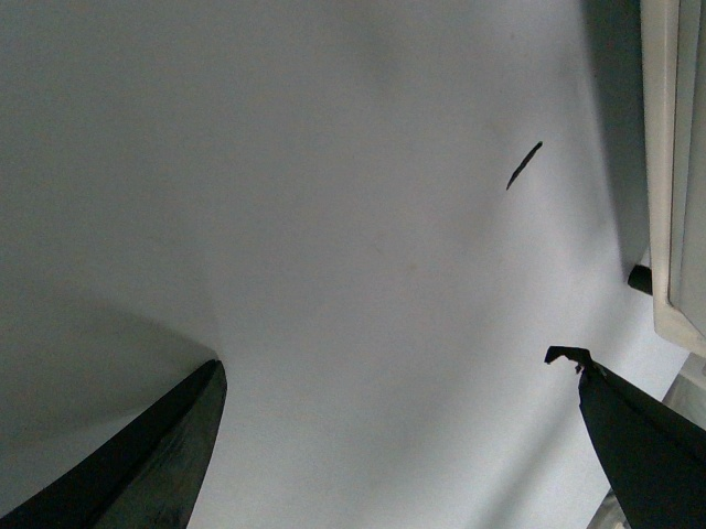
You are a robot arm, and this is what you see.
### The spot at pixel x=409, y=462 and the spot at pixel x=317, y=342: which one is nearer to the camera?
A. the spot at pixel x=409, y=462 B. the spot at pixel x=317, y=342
B. the spot at pixel x=317, y=342

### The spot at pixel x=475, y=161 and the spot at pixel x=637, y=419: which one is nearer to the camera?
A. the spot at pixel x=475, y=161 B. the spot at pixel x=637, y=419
B. the spot at pixel x=637, y=419

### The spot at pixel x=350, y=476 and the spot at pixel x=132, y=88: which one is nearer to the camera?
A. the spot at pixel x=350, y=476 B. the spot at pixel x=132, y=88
B. the spot at pixel x=132, y=88

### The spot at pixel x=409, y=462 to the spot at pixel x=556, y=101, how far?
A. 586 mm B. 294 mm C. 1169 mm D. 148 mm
D. 148 mm

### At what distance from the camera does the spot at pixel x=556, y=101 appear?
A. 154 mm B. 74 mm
A. 154 mm

